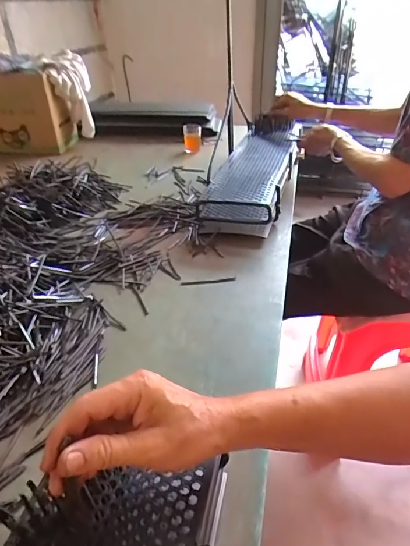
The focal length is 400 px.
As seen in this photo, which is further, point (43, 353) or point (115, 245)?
point (115, 245)

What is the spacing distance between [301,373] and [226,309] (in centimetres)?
79.1

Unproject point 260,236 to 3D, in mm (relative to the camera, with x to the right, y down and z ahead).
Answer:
(112, -73, 803)

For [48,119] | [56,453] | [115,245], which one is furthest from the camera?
[48,119]

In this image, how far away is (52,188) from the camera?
0.890 m

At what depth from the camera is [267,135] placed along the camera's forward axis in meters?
1.215

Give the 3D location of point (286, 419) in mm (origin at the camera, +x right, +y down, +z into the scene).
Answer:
(61, 111, 301)

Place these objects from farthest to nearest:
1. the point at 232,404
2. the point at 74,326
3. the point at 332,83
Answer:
the point at 332,83
the point at 74,326
the point at 232,404

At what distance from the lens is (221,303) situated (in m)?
0.648

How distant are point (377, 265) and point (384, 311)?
10.5 cm

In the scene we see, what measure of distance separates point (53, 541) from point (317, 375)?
108.5 cm

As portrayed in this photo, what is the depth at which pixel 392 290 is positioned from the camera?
2.582ft

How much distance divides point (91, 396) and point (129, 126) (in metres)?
1.388

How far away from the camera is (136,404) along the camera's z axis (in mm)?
272

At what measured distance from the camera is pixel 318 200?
2440mm

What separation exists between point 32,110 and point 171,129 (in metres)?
0.455

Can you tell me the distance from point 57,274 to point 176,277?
0.678 feet

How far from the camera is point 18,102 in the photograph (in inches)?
50.05

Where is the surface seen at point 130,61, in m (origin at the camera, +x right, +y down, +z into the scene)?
(-0.366, -1.034, 1.954)

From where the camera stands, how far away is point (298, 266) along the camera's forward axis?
2.849 ft

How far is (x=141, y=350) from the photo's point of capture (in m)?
0.559

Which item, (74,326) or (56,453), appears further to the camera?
(74,326)

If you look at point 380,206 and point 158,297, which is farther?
point 380,206
